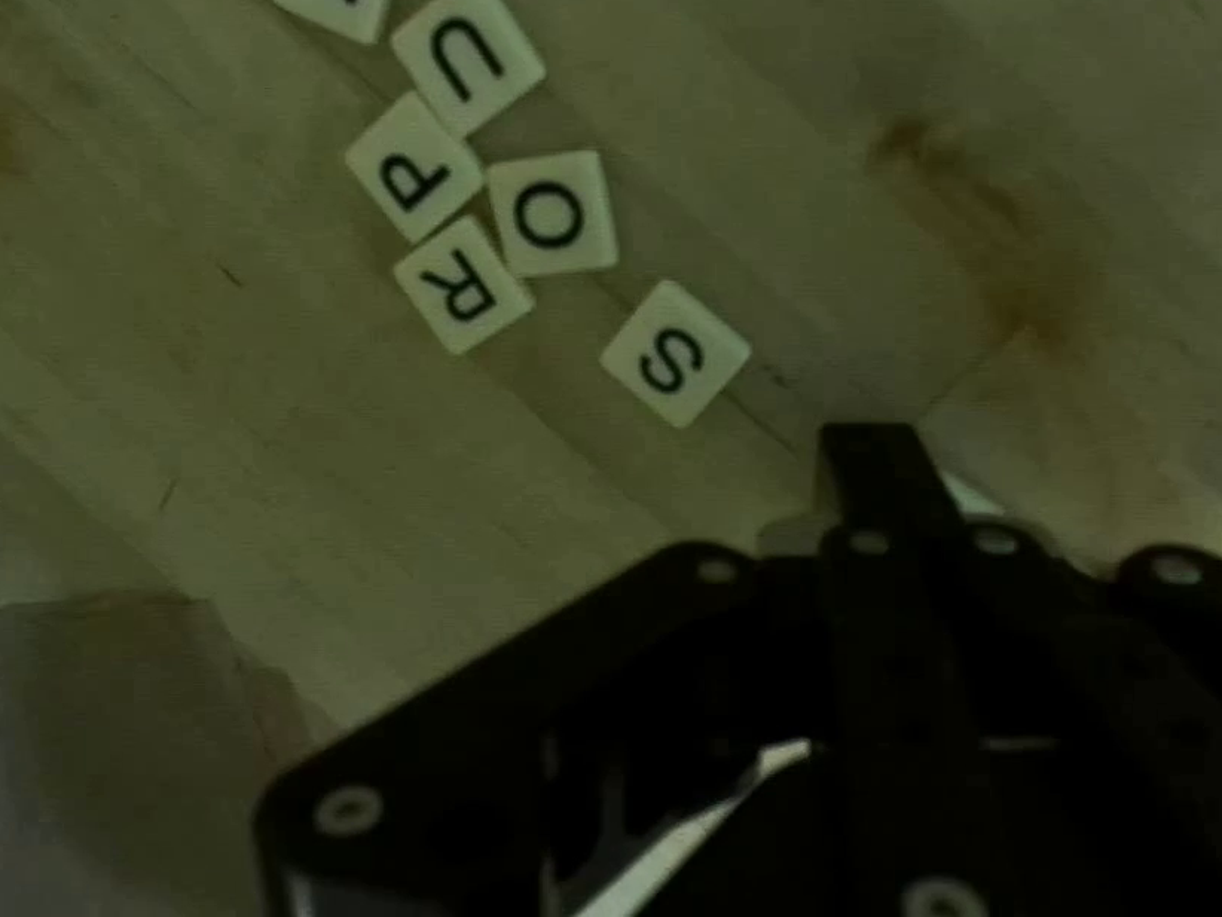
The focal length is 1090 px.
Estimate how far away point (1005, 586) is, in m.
0.118
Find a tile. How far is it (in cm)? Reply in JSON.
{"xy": [674, 357], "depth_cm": 17.7}
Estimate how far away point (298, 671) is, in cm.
23.4
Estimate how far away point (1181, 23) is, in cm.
14.1
